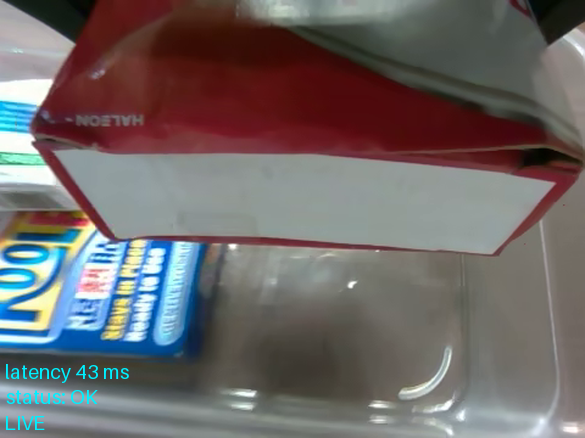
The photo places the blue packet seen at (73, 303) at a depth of 15.7 cm.
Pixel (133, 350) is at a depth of 14.9 cm.
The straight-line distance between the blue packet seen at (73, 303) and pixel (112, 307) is 1.5 cm.
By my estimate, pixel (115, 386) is 17.4 cm from the camera.
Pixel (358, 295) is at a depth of 18.5 cm.
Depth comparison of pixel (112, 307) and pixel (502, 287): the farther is pixel (502, 287).
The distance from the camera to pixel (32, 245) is 16.8 cm.
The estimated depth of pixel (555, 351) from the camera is 17.0 cm.
